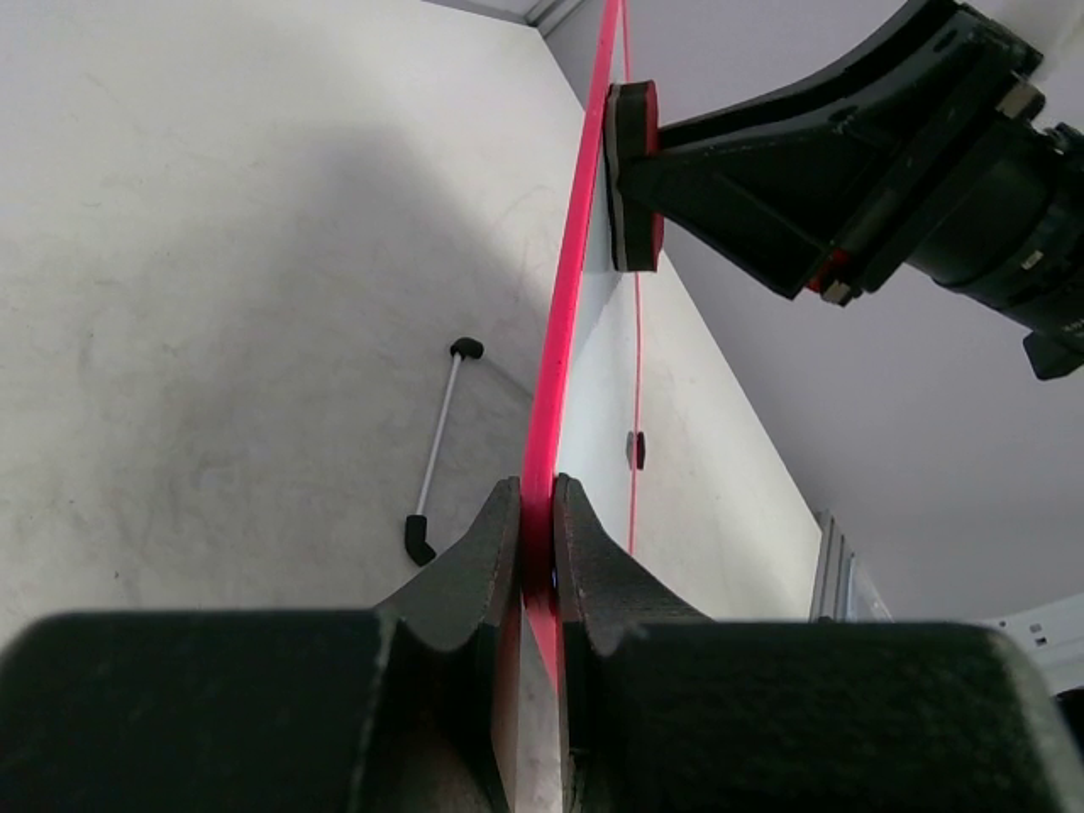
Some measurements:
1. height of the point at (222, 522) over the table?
0.0 cm
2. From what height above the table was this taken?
25.6 cm
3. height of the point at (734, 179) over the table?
20.8 cm
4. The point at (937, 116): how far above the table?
26.9 cm
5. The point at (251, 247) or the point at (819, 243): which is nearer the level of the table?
the point at (251, 247)
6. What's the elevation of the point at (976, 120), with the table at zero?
27.7 cm
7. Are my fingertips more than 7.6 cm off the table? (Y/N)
Y
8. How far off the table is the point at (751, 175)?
21.4 cm
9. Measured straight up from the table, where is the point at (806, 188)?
22.7 cm
